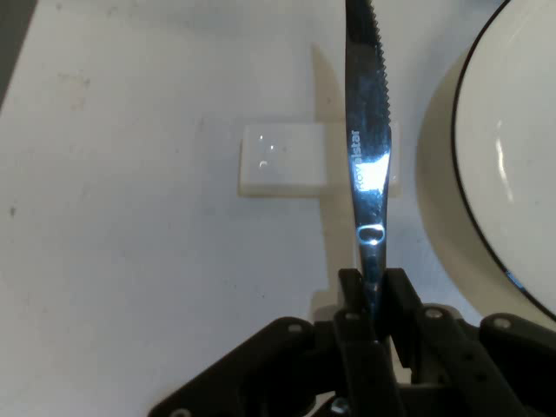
> need distance the knife seen at (367, 130) to the surface at (247, 106)
Answer in cm.
11.4 cm
> Camera-to-knife seen at (367, 130) range? Answer in cm.
16.9 cm
> Farther one, the surface at (7, 36) or the surface at (258, 350)?
The surface at (7, 36)
> Estimate the distance from the camera to the surface at (3, 328). Answer in cm.
25.6 cm
> Camera distance of the surface at (393, 145)? Answer in cm.
24.6 cm
> I need the actual distance from the surface at (393, 145) to the surface at (7, 36), not the on-screen one. Answer in cm.
22.5 cm
> Is the surface at (191, 170) less than 20 cm away from where the picture was taken? (yes/no)
No
> Please report the distance between the lens and the surface at (518, 88). Answer in cm.
24.1 cm
